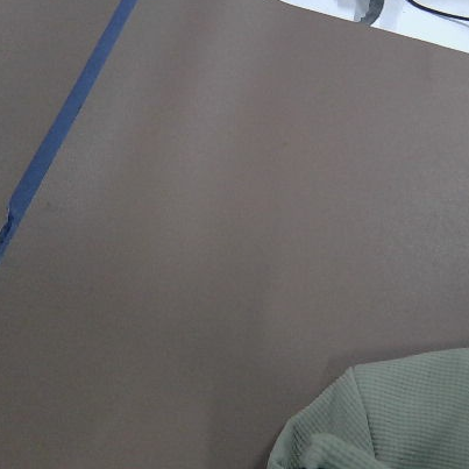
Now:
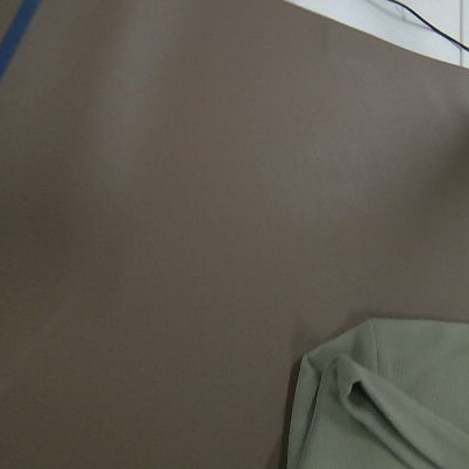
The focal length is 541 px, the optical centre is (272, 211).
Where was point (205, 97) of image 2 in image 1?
[289, 142]
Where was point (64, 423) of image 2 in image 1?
out of view
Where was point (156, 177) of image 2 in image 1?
[232, 238]
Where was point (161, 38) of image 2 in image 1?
[238, 82]
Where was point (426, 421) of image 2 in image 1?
out of view
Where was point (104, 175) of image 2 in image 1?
[172, 238]
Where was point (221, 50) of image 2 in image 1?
[306, 89]
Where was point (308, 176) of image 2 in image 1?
[418, 229]
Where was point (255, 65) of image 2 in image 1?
[346, 103]
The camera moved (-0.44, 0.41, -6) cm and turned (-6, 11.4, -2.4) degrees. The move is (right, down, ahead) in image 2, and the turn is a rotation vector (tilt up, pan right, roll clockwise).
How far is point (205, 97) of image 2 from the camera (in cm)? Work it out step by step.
Same point in image 1: (289, 142)
Lens distortion: small
Corrected for the turn = (289, 142) rotated by (6, -11.4, 2.4) degrees = (184, 80)
Shift in x = 184 - 205 = -21 px
Pixels from centre = 184 - 272 = -88 px
Depth = (focal length * move right - pixels from centre * move ahead) / shift = (541 * (-0.44) - (-88) * (-6)) / (-21) = (-238.04 - 528) / (-21) = -766.04 / (-21) = 36.5 cm
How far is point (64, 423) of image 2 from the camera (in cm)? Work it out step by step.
Same point in image 1: out of view, so can't triangulate
Estimated depth ≈ 26.0 cm
